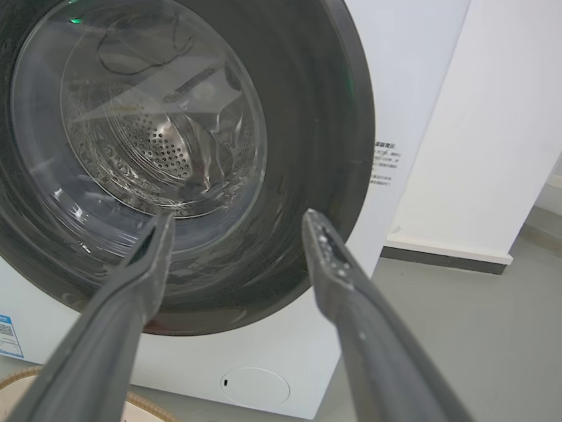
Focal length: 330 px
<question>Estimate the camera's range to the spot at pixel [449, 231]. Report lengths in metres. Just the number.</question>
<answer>1.029</answer>
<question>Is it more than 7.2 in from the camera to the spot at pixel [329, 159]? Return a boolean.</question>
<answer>True</answer>
